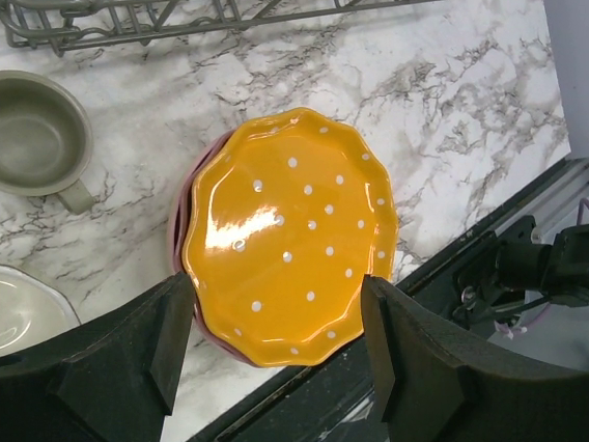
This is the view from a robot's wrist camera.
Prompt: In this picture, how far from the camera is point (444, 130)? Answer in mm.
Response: Somewhere near 498 mm.

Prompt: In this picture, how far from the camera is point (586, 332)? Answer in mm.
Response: Somewhere near 713 mm.

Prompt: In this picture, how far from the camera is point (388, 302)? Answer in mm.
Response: Somewhere near 112 mm.

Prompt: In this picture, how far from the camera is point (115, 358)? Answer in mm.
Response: Somewhere near 83 mm.

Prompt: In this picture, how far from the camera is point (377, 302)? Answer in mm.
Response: Somewhere near 120 mm.

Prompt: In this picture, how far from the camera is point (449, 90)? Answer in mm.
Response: Somewhere near 503 mm.

